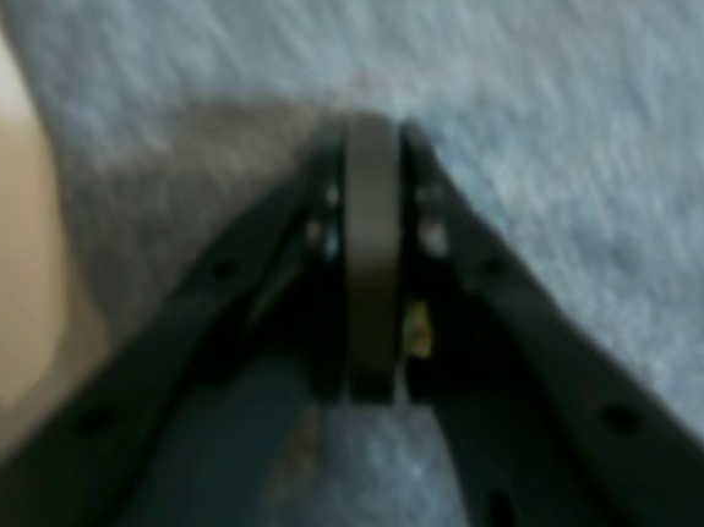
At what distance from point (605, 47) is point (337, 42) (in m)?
0.046

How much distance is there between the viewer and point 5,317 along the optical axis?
0.435ft

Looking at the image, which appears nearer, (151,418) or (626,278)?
(151,418)

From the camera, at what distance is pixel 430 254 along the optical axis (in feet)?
0.298

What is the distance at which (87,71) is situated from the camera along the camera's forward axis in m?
0.122

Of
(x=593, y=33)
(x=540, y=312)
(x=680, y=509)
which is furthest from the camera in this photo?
(x=593, y=33)

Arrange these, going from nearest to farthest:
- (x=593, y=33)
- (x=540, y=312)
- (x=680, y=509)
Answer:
(x=680, y=509), (x=540, y=312), (x=593, y=33)

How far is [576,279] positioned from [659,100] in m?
0.033

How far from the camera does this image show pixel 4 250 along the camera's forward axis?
5.09 inches

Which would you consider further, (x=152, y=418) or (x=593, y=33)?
(x=593, y=33)

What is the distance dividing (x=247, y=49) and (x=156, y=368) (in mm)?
68

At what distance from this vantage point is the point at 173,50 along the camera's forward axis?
119mm

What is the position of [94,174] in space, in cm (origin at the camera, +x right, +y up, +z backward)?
(-4.8, 1.7, -12.5)

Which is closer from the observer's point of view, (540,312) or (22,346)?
(540,312)

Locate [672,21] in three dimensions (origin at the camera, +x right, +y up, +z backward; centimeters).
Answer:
(5.2, 3.9, -10.4)

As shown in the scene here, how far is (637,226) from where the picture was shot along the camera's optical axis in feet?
0.364

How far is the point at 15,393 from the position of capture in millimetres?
136

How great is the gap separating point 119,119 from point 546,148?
7.8cm

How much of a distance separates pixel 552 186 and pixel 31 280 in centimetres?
9.9

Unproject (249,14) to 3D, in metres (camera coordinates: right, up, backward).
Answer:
(-0.018, 0.045, -0.116)

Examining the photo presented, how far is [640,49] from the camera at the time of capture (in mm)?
106

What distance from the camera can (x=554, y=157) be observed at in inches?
4.40
